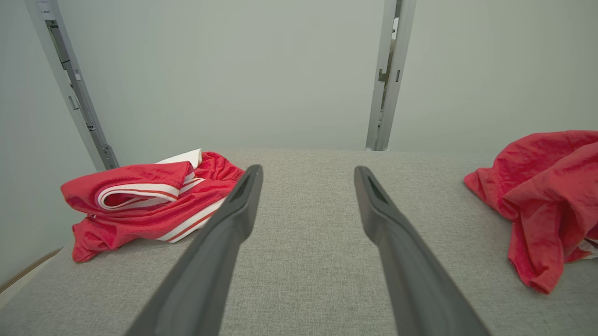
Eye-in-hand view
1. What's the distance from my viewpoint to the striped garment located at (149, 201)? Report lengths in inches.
~10.3 in.
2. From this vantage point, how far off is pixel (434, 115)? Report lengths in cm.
~72.0 cm.
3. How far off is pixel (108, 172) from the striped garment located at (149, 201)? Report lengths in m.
~0.056 m.
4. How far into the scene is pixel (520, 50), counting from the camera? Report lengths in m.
~0.617 m.
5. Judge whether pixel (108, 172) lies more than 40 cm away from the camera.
No.
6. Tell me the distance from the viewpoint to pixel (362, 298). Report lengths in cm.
~20.6 cm.
